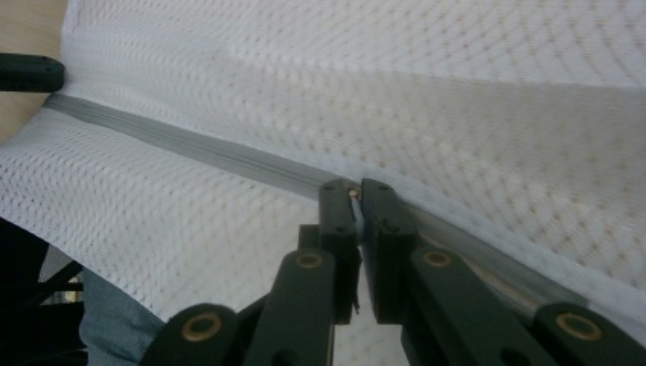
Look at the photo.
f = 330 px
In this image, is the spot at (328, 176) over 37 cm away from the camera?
No

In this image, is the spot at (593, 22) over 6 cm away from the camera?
Yes

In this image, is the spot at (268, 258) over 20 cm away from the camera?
No

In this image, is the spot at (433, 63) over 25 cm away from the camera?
No

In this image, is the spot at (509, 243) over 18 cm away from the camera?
No

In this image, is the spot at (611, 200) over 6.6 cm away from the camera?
Yes

